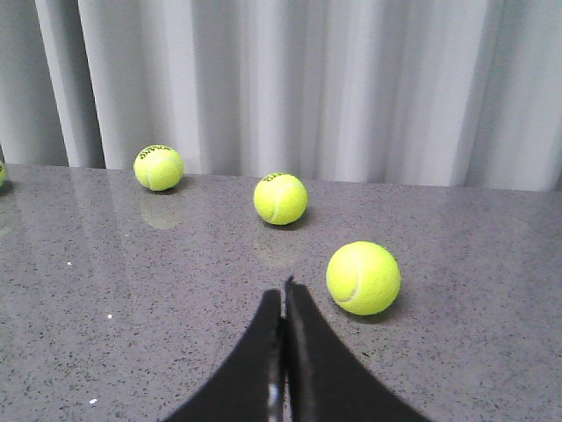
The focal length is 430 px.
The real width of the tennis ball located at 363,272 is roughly 0.064 m.
